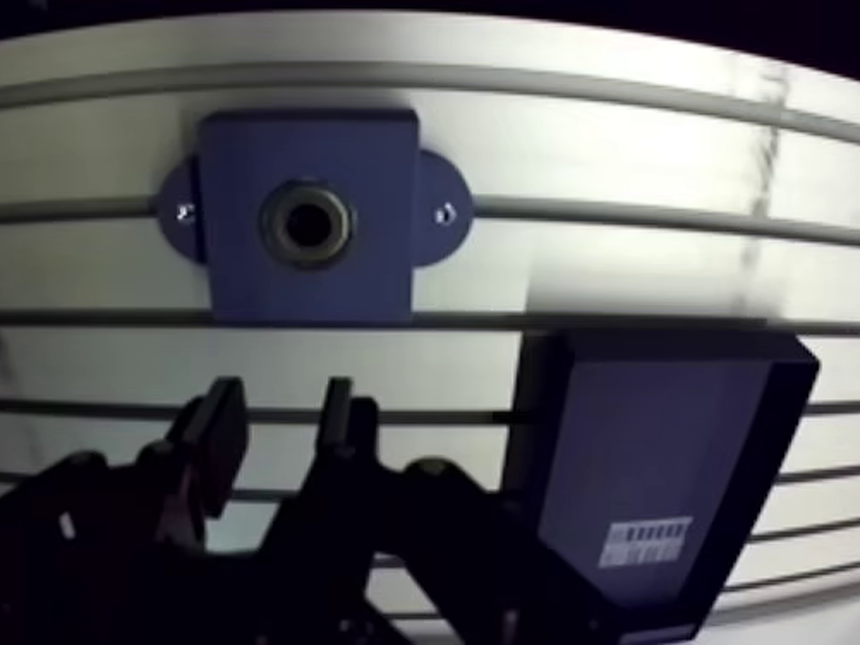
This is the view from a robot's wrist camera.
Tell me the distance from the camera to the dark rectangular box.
30.8 cm

